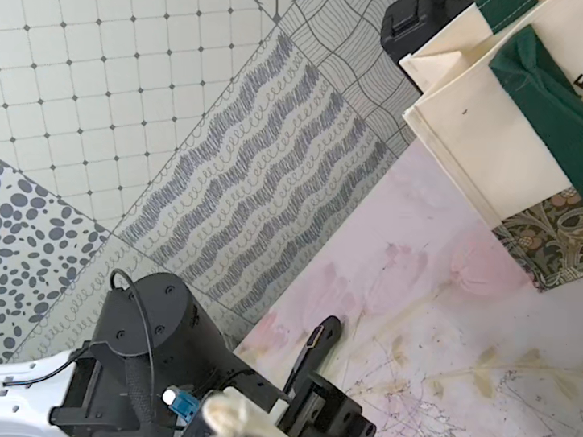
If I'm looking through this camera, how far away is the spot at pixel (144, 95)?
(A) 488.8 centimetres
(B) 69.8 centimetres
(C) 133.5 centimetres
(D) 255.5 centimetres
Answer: B
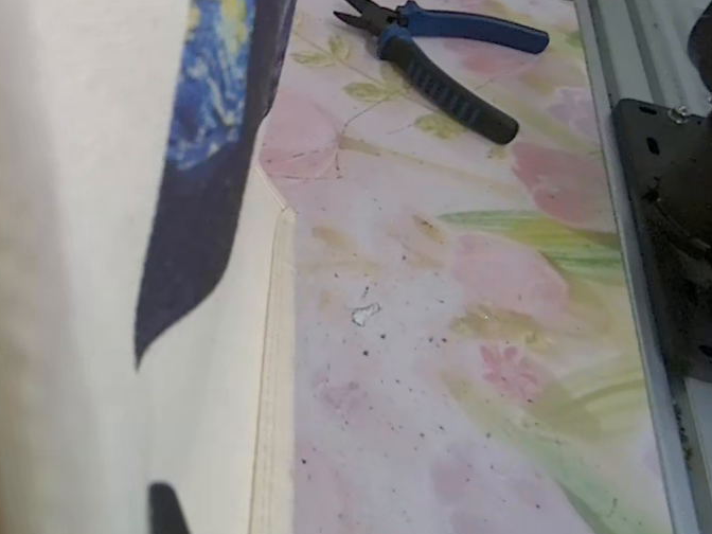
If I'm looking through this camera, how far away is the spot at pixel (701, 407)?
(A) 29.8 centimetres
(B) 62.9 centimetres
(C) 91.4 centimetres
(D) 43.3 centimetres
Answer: D
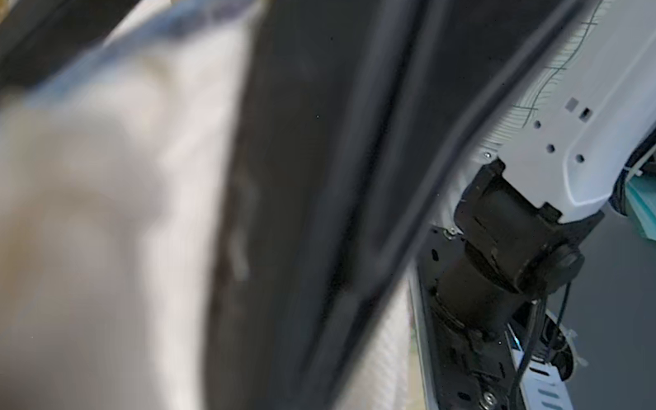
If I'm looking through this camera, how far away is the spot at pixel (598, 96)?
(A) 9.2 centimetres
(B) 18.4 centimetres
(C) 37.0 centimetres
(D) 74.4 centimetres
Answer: C
